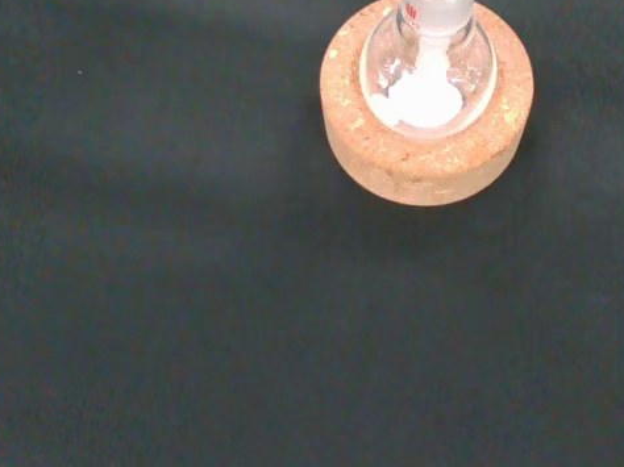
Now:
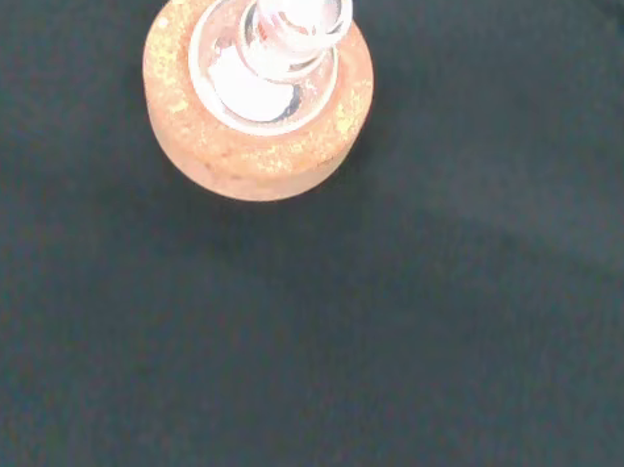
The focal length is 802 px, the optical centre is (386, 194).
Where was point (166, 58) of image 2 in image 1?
[340, 83]
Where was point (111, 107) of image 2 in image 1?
[294, 140]
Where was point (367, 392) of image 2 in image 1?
[576, 376]
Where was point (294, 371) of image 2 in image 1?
[499, 362]
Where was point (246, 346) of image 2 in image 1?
[449, 342]
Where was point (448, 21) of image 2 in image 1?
[594, 11]
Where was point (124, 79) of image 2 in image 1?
[302, 114]
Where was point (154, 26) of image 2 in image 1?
[326, 58]
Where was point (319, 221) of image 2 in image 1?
[499, 217]
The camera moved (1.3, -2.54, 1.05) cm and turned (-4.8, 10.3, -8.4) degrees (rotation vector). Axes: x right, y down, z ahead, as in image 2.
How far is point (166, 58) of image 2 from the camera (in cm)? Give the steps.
Same point in image 1: (340, 83)
Lens distortion: small
Without the rotation = (340, 83) rotated by (4.8, -10.3, 8.4) degrees = (213, -7)
Disparity in y = -7 - 58 = -65 px
Pixels from centre = -7 - 194 = -201 px
Depth = (focal length * move down - pixels from centre * move ahead) / disparity = (802 * (-2.54) - (-201) * 1.05) / (-65) = (-2037.08 - (-211.05)) / (-65) = -1826.03 / (-65) = 28.1 cm
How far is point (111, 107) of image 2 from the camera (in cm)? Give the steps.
Same point in image 1: (294, 140)
Lens distortion: small
Without the rotation = (294, 140) rotated by (4.8, -10.3, 8.4) degrees = (156, 44)
Disparity in y = 44 - 107 = -63 px
Pixels from centre = 44 - 194 = -150 px
Depth = (focal length * move down - pixels from centre * move ahead) / disparity = (802 * (-2.54) - (-150) * 1.05) / (-63) = (-2037.08 - (-157.5)) / (-63) = -1879.58 / (-63) = 29.8 cm
